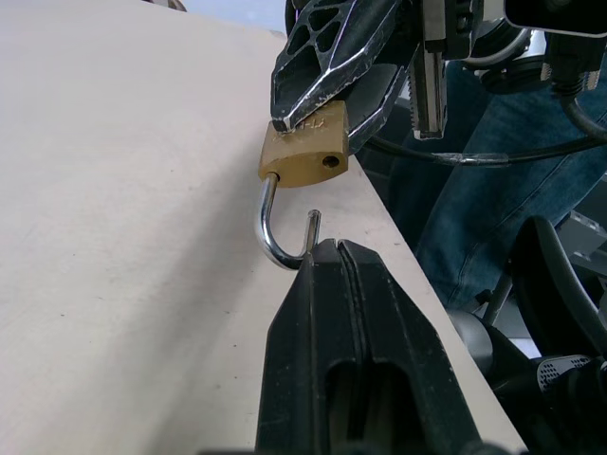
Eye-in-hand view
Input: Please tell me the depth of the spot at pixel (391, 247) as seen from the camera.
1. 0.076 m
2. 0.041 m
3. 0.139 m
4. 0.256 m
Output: 4. 0.256 m
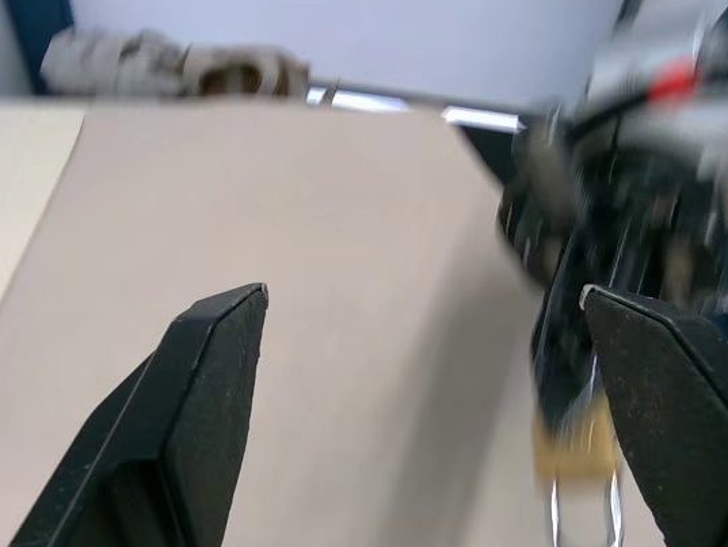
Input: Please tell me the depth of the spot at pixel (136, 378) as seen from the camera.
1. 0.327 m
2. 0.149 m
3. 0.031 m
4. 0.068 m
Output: 4. 0.068 m
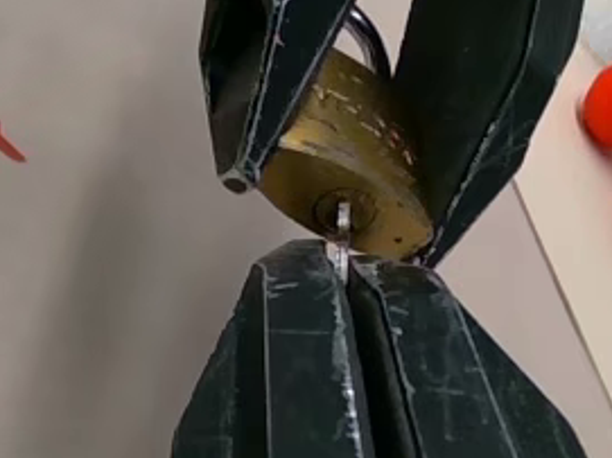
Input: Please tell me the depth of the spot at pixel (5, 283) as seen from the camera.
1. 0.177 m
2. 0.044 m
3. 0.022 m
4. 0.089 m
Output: 1. 0.177 m
